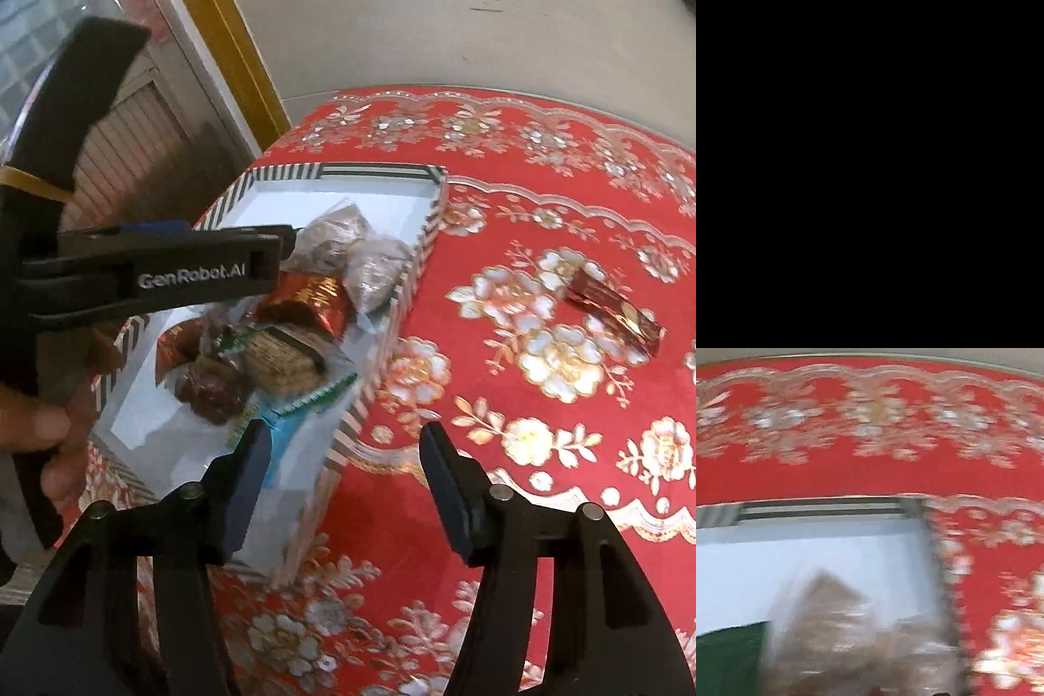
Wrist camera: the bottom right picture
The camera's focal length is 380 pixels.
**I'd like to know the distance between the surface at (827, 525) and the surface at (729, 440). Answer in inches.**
6.6

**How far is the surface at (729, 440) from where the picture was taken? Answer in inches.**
13.8

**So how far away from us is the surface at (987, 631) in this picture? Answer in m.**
0.233

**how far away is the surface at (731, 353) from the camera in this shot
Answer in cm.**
50.1

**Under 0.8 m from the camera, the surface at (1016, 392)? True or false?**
True.

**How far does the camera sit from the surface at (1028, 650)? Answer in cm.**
22.6

